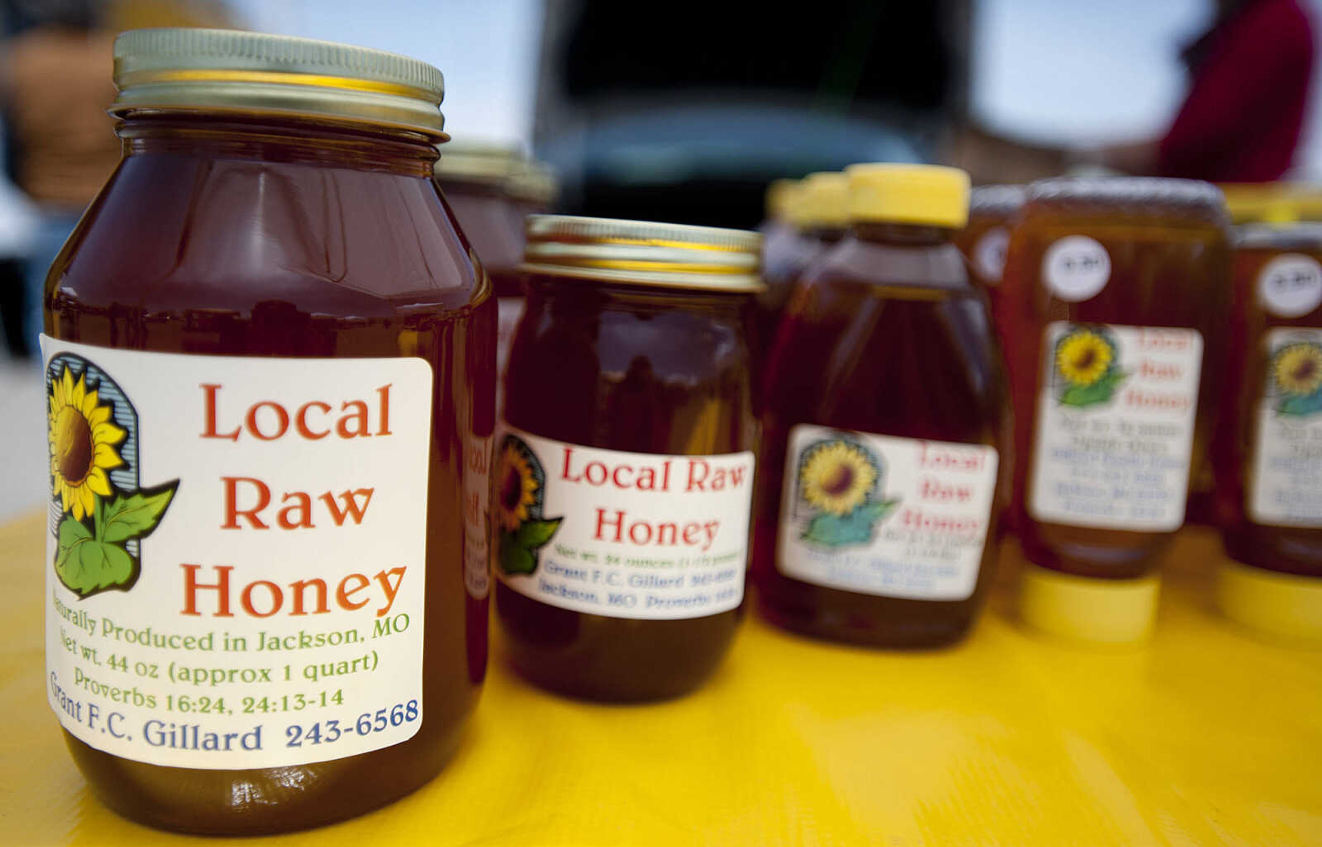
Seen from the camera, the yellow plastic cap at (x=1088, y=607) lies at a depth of 0.41 m.
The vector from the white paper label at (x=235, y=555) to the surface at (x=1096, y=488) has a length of 0.27 m.
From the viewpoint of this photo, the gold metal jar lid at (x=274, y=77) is 0.25 m away.
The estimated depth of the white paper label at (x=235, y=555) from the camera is 0.26 m.
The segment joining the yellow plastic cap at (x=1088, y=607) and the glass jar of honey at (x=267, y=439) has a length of 0.28 m.
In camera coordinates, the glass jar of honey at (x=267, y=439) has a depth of 0.25 m.
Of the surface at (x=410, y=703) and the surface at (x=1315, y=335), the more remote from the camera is the surface at (x=1315, y=335).
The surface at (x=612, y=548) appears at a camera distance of 0.33 m.
